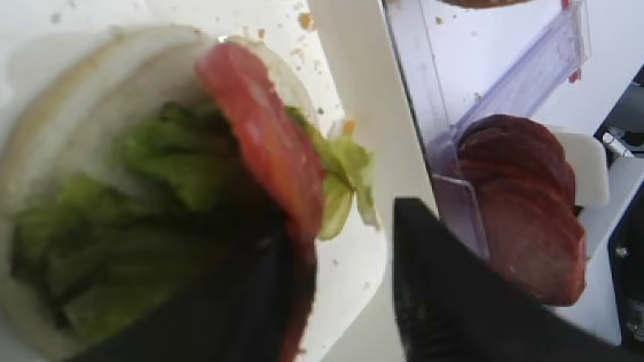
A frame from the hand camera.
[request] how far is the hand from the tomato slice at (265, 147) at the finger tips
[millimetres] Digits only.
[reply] 30
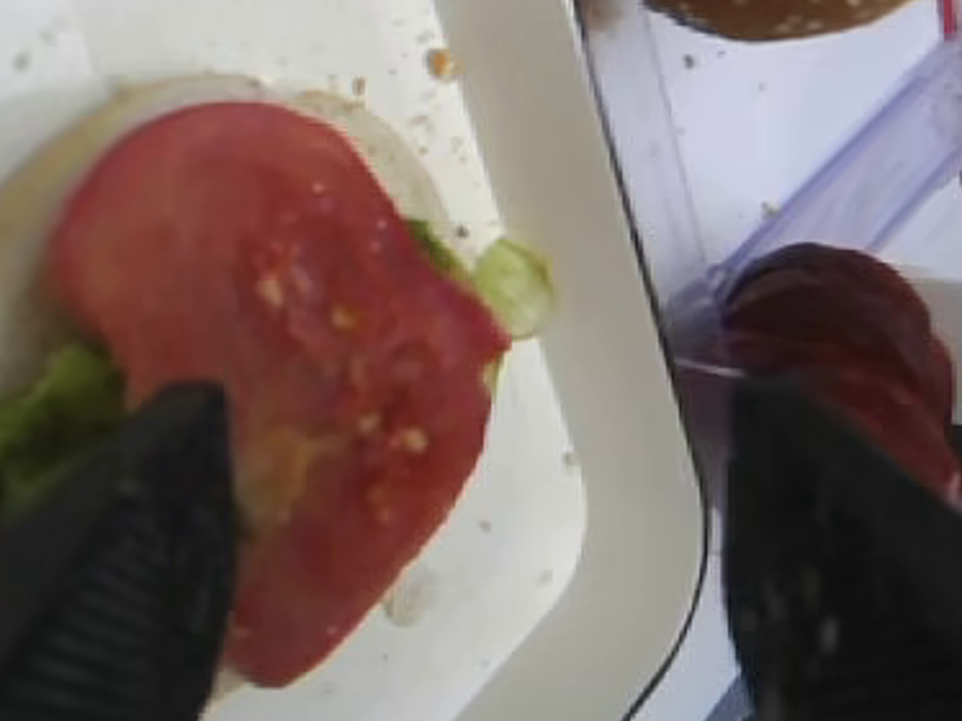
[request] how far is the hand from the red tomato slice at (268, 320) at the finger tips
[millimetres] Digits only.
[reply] 52
